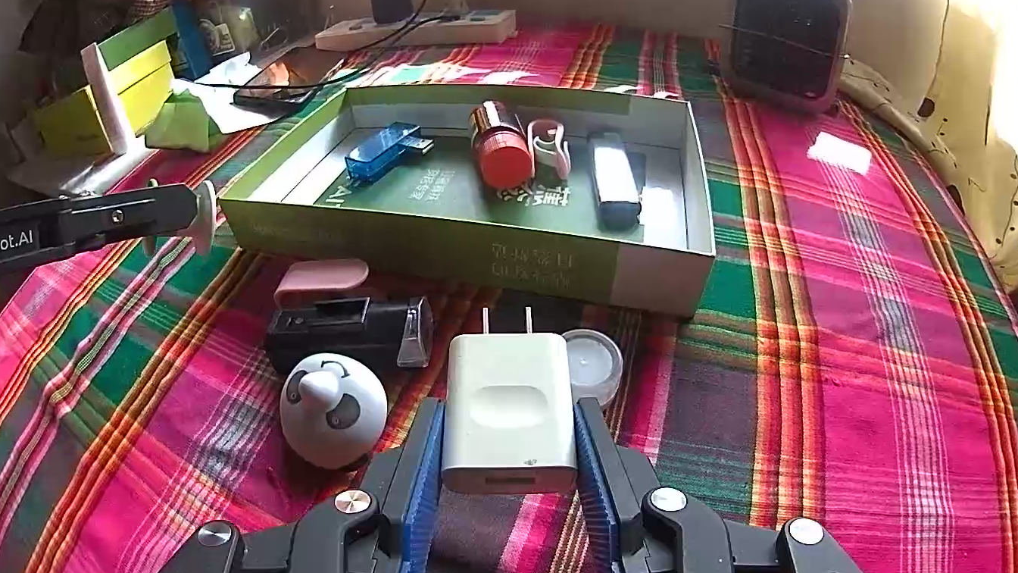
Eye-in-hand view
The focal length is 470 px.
How wide is the red cap from the gripper's point of view? In centimeters, please.
2.9 cm
How far away from the viewer does the power strip located at x=483, y=23 sit?
[A] 46.1 cm
[B] 26.9 cm
[A] 46.1 cm
